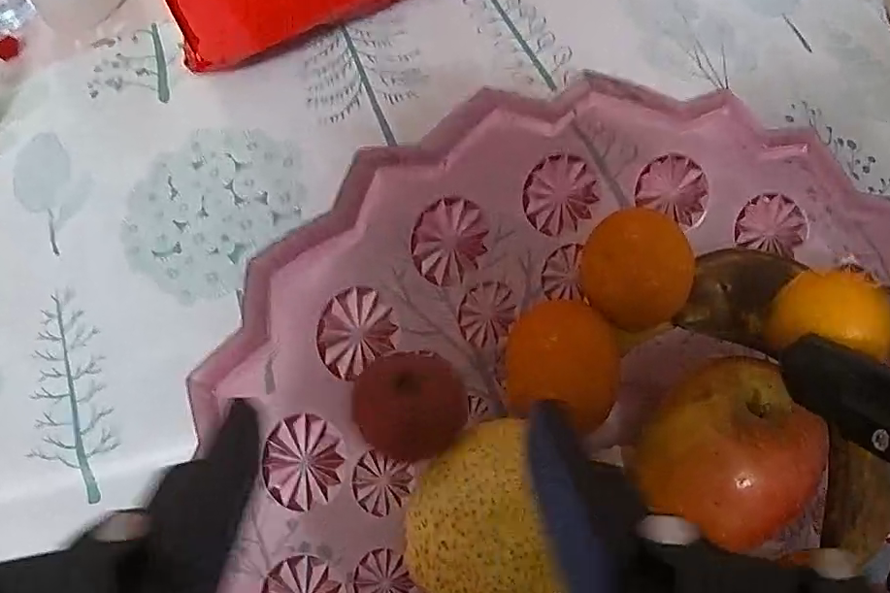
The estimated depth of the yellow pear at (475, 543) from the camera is 13.4 cm.
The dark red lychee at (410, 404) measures 3.6 cm across.
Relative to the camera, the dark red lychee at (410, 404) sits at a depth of 17.3 cm.
